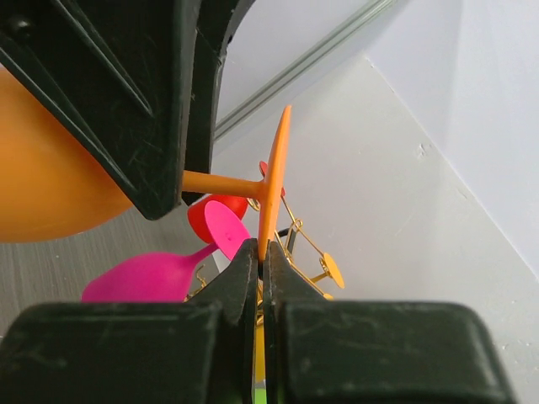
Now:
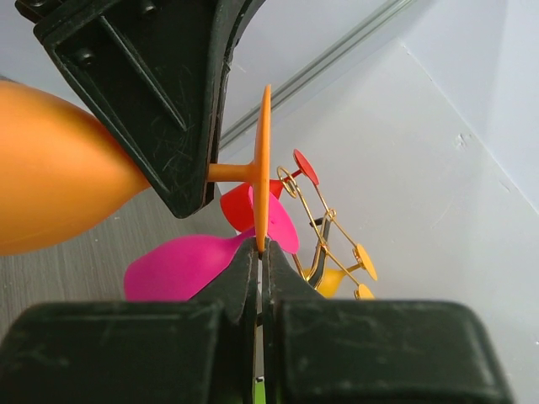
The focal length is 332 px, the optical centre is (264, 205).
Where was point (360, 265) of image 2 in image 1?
[327, 274]
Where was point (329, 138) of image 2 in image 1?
[298, 148]
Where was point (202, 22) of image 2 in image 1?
moved
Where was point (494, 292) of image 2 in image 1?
[454, 295]
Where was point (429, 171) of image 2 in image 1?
[393, 180]
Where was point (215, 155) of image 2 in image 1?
moved
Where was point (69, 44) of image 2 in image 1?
moved
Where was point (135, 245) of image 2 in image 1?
[99, 260]
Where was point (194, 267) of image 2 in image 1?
[153, 284]
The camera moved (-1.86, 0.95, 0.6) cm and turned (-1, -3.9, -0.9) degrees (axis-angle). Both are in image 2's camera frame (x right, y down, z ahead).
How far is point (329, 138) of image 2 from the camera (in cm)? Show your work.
Match in image 1: (298, 148)
Lens distortion: small
Corrected for the turn = (298, 148) rotated by (1, 3.9, 0.9) degrees = (322, 142)
Shift in x = 322 - 329 = -7 px, too small to triangulate
Depth ≈ 82.9 cm
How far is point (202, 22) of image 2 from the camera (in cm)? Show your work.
Match in image 1: it moved, so can't triangulate
Depth ≈ 12.4 cm
